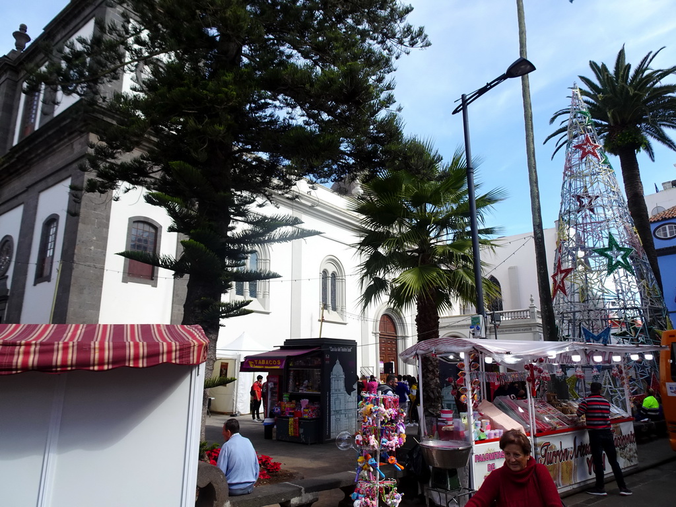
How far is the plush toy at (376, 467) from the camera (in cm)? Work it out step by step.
Edges: (369, 457), (382, 479)
Real size ≈ 33.6 cm
Size in pixels = √((382 - 369)² + (479 - 457)²) = 26 px
Focal length ≈ 470 px
Distance from the camera = focal length · real size / size in pixels = 470 · 33.6 / 26 = 607.4 cm
